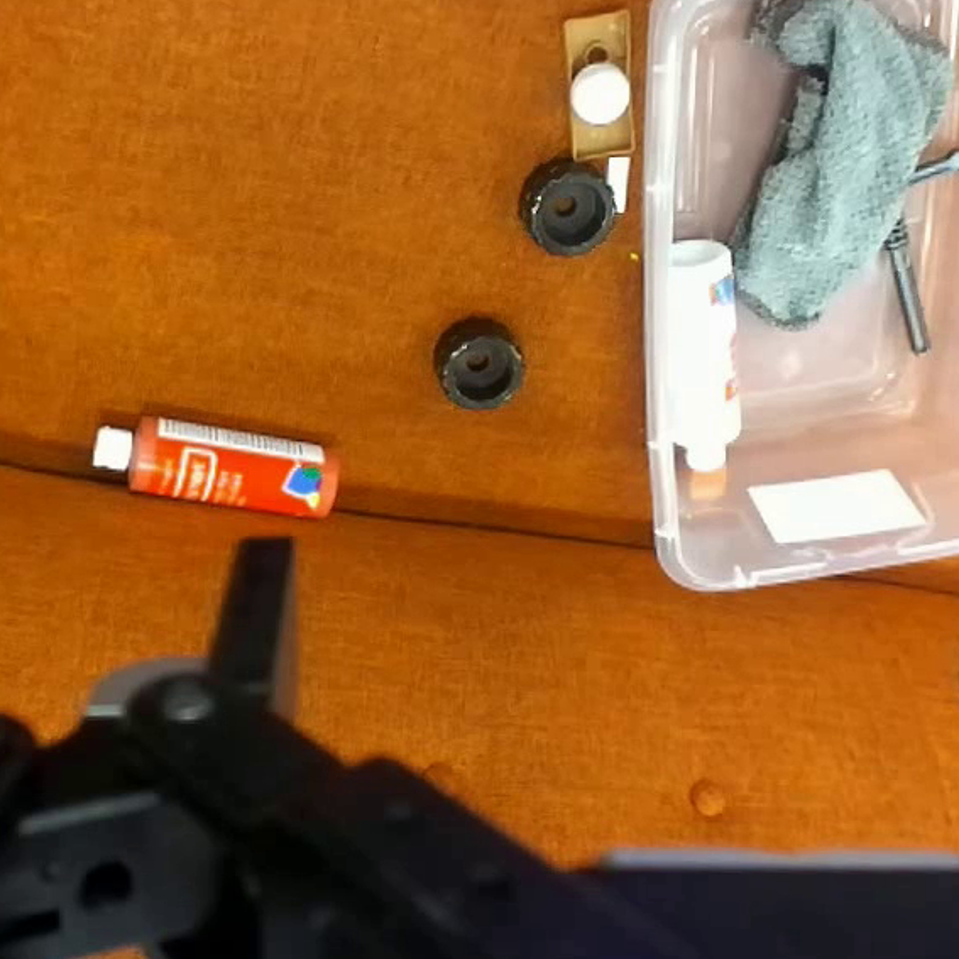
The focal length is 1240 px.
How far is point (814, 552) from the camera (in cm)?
76.9
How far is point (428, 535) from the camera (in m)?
0.916
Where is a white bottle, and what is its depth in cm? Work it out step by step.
Position in the image: (701, 261)
Opposite edges: (696, 240), (705, 470)
Span in the image = sqrt((705 - 696)**2 + (470 - 240)**2) = 230 px
Physical span ~ 15.0 cm
Depth = focal length * physical span / span in the image = 1240 * 15.0 / 230 = 80.9 cm
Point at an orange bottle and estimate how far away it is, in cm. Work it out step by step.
Position in the image: (197, 464)
Opposite edges: (94, 445), (337, 487)
Span in the image = sqrt((337 - 94)**2 + (487 - 445)**2) = 247 px
Physical span ~ 17.5 cm
Depth = focal length * physical span / span in the image = 1240 * 17.5 / 247 = 87.9 cm
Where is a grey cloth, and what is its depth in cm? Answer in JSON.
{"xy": [873, 95], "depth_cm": 74.9}
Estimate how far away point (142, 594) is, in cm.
79.6
